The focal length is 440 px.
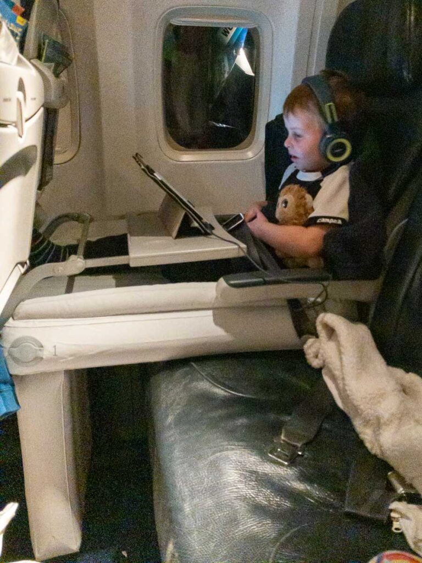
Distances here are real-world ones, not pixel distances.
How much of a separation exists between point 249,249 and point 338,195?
0.28 meters

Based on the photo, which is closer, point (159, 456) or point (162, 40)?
point (159, 456)

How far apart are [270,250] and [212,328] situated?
339mm

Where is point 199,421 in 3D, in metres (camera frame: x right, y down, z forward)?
(-0.03, 0.31, 0.96)

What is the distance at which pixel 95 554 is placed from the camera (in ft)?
4.13

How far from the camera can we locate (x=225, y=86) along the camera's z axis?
5.85 ft

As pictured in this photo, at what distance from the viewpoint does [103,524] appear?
1.34 meters

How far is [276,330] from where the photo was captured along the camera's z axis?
1153 millimetres

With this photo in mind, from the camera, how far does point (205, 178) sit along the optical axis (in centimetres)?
184

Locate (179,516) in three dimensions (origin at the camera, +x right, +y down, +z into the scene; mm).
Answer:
(-55, 417, 774)

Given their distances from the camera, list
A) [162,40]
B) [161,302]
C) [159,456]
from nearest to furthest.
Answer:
[159,456], [161,302], [162,40]

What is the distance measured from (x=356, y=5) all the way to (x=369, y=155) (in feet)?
1.53

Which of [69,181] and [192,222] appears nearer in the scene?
[192,222]

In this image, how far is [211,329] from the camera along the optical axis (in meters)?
1.12

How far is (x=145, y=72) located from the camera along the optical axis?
1636 millimetres

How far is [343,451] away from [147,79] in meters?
1.43

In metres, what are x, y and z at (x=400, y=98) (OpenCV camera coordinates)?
(0.50, -0.49, 1.16)

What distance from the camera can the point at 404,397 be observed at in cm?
92

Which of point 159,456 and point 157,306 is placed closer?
point 159,456

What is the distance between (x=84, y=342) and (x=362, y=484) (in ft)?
2.21

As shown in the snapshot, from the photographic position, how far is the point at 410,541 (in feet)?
2.39

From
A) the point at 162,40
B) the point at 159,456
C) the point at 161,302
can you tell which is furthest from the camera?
the point at 162,40

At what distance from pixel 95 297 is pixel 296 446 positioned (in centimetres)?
58
